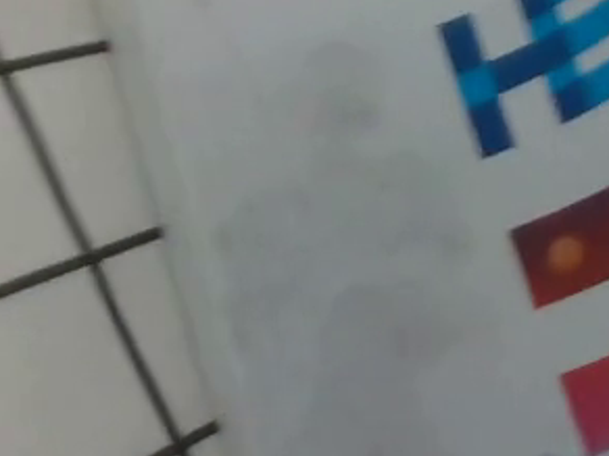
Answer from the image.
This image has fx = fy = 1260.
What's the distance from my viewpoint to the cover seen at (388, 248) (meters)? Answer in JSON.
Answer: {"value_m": 0.287}
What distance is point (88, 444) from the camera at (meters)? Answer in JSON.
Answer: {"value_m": 0.252}
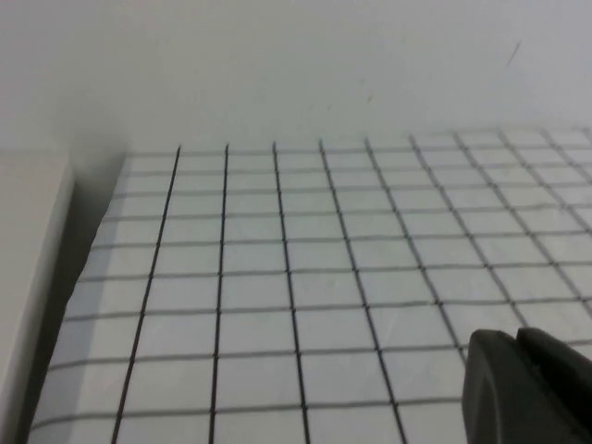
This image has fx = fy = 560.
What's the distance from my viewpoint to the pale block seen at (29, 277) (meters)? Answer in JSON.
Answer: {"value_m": 0.400}
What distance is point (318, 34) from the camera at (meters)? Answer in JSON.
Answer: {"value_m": 0.532}
